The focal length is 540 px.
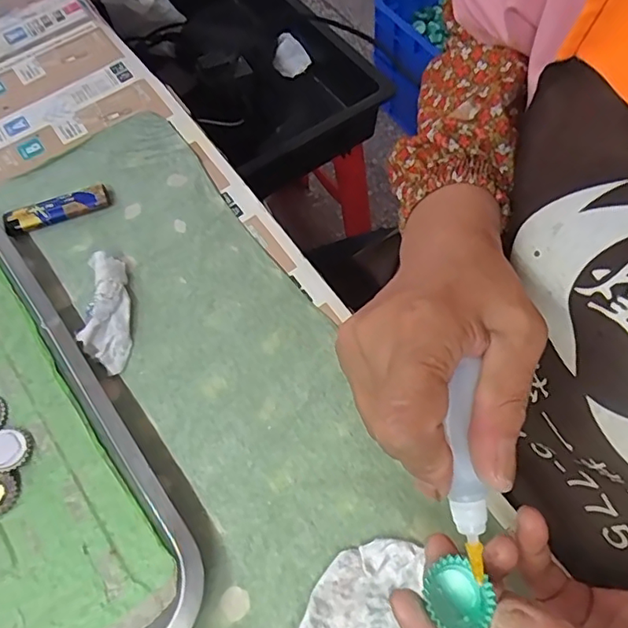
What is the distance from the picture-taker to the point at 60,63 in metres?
0.517

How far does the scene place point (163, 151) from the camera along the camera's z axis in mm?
461

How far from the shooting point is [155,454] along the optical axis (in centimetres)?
35.5

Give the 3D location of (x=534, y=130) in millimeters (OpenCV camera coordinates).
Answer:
(112, -93, 276)

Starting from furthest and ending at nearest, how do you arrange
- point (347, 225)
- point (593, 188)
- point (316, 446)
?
point (347, 225), point (316, 446), point (593, 188)

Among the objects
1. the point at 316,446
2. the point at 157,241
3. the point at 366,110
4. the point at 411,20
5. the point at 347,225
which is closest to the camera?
the point at 316,446

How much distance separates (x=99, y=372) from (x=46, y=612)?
146mm

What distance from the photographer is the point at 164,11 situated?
34.77 inches

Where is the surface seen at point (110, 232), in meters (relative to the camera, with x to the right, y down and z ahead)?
(-0.161, -0.065, 0.431)

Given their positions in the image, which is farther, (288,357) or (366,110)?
(366,110)

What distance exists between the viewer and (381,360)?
22.4 centimetres

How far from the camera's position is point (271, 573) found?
325 millimetres

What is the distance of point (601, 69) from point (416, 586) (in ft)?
0.927

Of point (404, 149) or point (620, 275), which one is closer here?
point (620, 275)

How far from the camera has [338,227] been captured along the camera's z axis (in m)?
1.357

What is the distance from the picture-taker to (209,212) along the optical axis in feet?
1.427

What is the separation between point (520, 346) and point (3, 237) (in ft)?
1.229

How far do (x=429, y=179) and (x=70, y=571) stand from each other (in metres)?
0.312

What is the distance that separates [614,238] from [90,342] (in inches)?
12.75

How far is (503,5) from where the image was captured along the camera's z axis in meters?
0.294

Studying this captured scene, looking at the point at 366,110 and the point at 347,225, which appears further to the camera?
the point at 347,225

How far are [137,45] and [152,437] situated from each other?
0.758 m

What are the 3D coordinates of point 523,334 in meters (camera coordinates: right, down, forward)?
(0.088, 0.009, 0.228)
